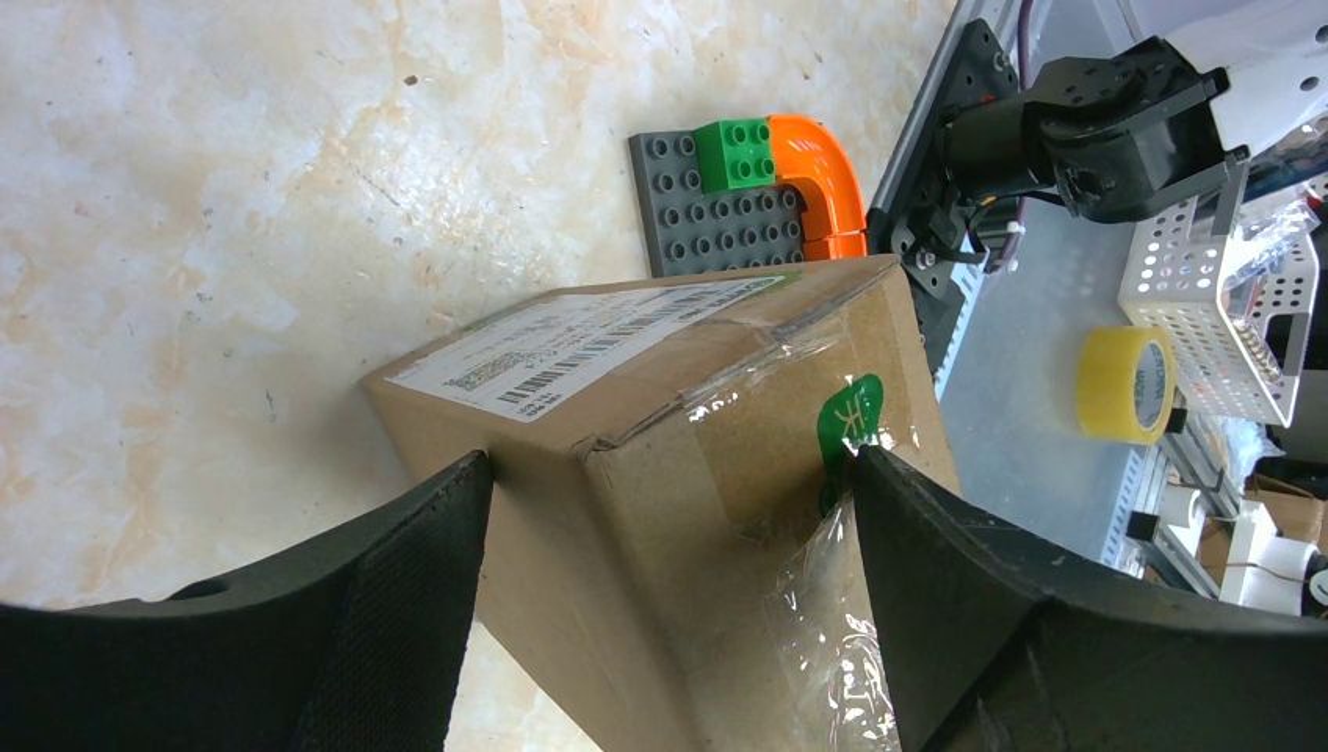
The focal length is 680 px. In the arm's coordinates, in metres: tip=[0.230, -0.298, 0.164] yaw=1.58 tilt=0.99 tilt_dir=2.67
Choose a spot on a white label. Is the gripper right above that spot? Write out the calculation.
White label: pixel (523, 376)
Going straight down, the gripper lands at: (675, 463)
Offset right in the image ≈ -0.020 m
Offset up in the image ≈ 0.019 m
Image right, in the arm's axes = (cos(yaw), sin(yaw)) = (cos(1.58), sin(1.58)) = (-0.009, 1.000)
Image up, in the arm's axes = (-sin(yaw), cos(yaw)) = (-1.000, -0.009)
Move = offset right * image right + offset up * image up = -0.020 * (-0.009, 1.000) + 0.019 * (-1.000, -0.009) = (-0.019, -0.020) m
Target = tip + move = (0.230, -0.298) + (-0.019, -0.020) = (0.211, -0.318) m
Length of the move = sqrt((-0.019)^2 + (-0.020)^2) = 0.028 m
Lined up (within 0.02 m)? 0.028 >= 0.02, so no
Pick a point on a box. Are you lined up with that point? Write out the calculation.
Box: pixel (661, 398)
Going straight down, the gripper lands at: (675, 463)
Offset right in the image ≈ -0.018 m
Offset up in the image ≈ 0.016 m
Image right, in the arm's axes = (cos(yaw), sin(yaw)) = (cos(1.58), sin(1.58)) = (-0.009, 1.000)
Image up, in the arm's axes = (-sin(yaw), cos(yaw)) = (-1.000, -0.009)
Move = offset right * image right + offset up * image up = -0.018 * (-0.009, 1.000) + 0.016 * (-1.000, -0.009) = (-0.016, -0.018) m
Target = tip + move = (0.230, -0.298) + (-0.016, -0.018) = (0.214, -0.316) m
Length of the move = sqrt((-0.016)^2 + (-0.018)^2) = 0.024 m
Lined up (within 0.02 m)? 0.024 >= 0.02, so no
